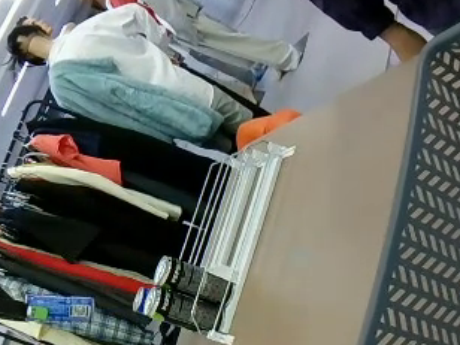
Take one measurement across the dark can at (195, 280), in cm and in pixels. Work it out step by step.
Real size ≈ 13.5 cm
Opposite edges: (156, 268), (227, 291)
Apparent size = √((227 − 156)² + (291 − 268)²) = 75 px
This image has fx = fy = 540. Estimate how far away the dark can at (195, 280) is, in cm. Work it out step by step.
Distance = focal length × real size ÷ apparent size = 540 × 13.5 ÷ 75 = 97.2 cm
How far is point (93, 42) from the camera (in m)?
2.202
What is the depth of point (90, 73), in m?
2.195
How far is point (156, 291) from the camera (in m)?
0.956
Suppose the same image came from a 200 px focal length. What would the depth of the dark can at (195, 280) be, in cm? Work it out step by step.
Distance = focal length × real size ÷ apparent size = 200 × 13.5 ÷ 75 = 36.0 cm
